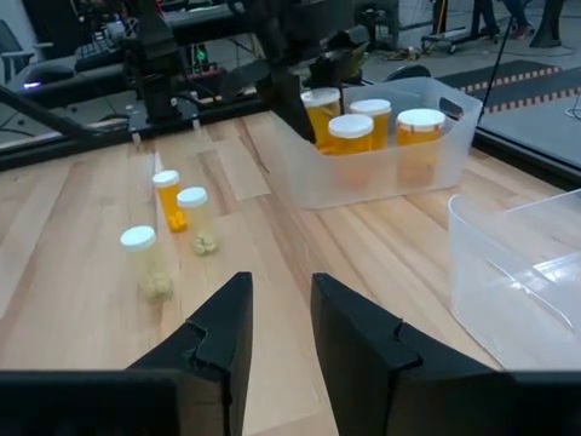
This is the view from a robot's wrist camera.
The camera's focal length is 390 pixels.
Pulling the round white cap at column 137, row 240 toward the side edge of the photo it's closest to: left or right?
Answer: left
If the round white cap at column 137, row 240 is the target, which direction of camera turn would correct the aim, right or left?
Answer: left
